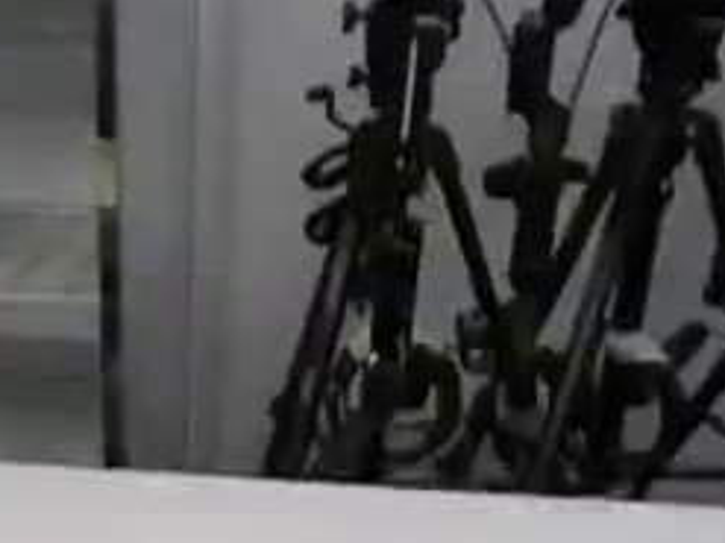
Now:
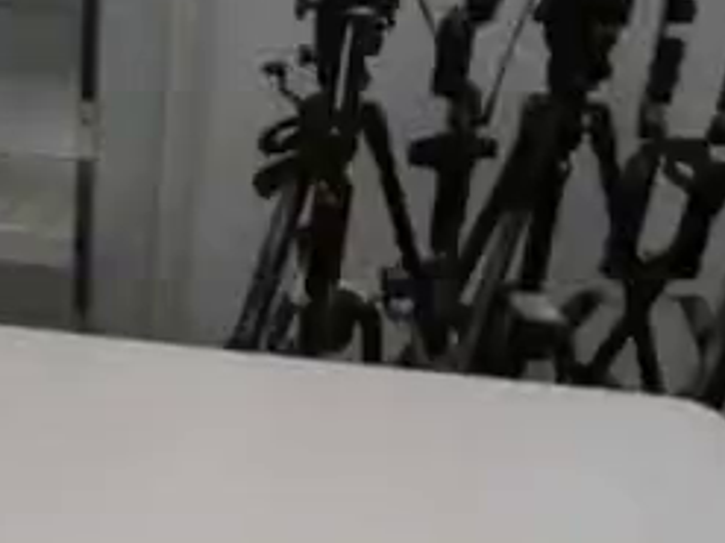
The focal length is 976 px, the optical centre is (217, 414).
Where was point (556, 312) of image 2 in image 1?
[658, 351]
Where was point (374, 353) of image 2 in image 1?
[452, 410]
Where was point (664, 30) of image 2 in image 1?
out of view
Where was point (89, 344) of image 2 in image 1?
[125, 482]
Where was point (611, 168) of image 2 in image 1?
[720, 185]
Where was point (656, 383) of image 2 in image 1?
out of view
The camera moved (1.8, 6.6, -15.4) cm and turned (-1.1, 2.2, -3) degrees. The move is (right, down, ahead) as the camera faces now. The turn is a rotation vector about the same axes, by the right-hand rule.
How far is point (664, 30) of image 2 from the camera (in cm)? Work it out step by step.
In image 1: out of view, so can't triangulate
Depth ≈ 117.4 cm
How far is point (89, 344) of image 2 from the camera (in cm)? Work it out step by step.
In image 1: (125, 482)
Lens distortion: small
With the camera's turn undone = (125, 482) rotated by (1.1, -2.2, 3) degrees = (84, 458)
Disparity in y = 458 − 344 = 114 px
Pixels from centre = 458 − 414 = 44 px
Depth = (focal length × move down − pixels from centre × move ahead) ÷ disparity = (976 × 6.6 − 44 × (-15.4)) ÷ 114 = (6441.6 − (-677.6)) ÷ 114 = 7119.2 ÷ 114 = 62.4 cm
